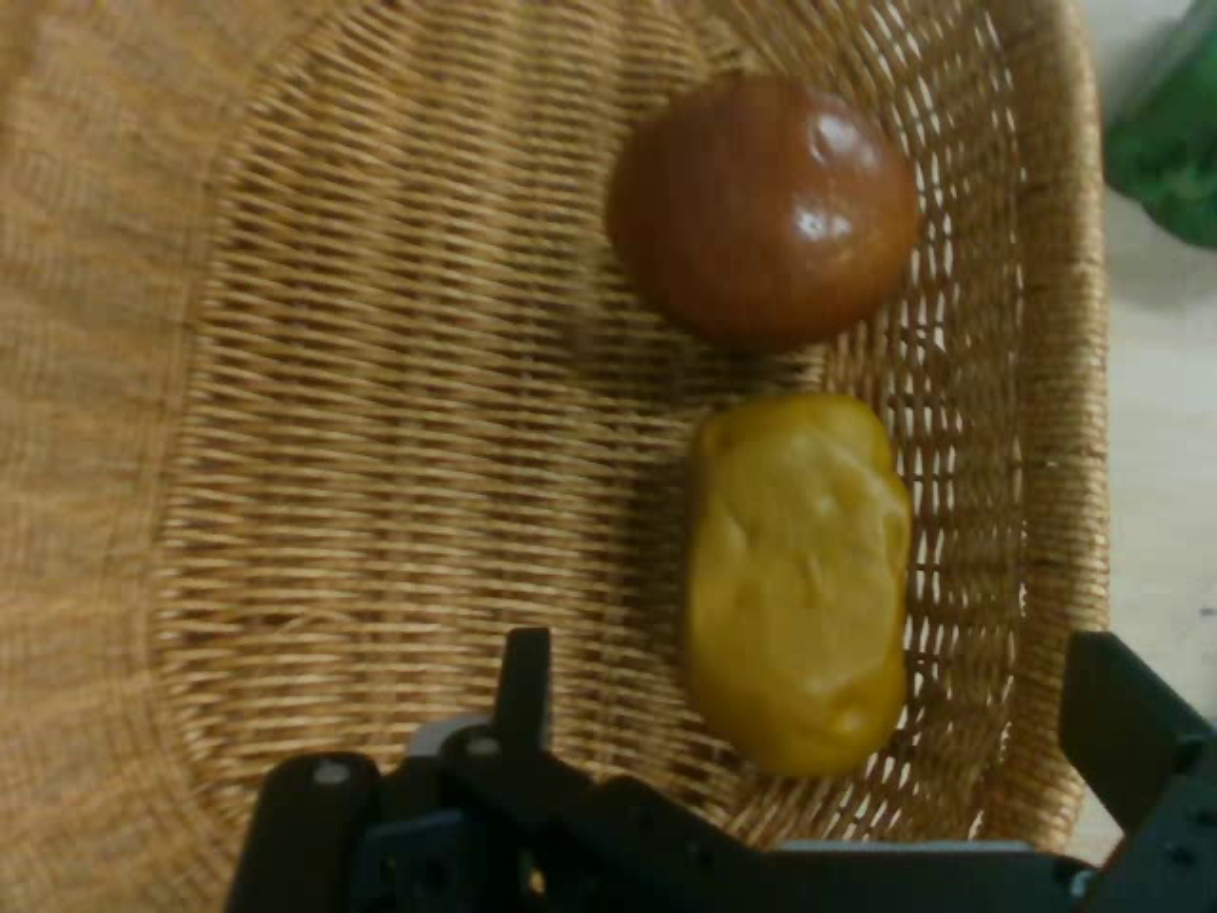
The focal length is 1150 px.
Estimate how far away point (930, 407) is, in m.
0.308
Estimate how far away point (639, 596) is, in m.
0.312
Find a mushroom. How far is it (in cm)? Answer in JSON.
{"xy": [765, 208], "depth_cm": 26.8}
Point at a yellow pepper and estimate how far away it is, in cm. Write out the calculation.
Location: (797, 581)
Edge pixels: (788, 776), (804, 394)
Size in pixels = sqrt((804 - 788)**2 + (776 - 394)**2) = 382 px
Real size ~ 9.1 cm
Distance from the camera = focal length * real size / size in pixels = 1150 * 9.1 / 382 = 27.4 cm
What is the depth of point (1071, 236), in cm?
26.9
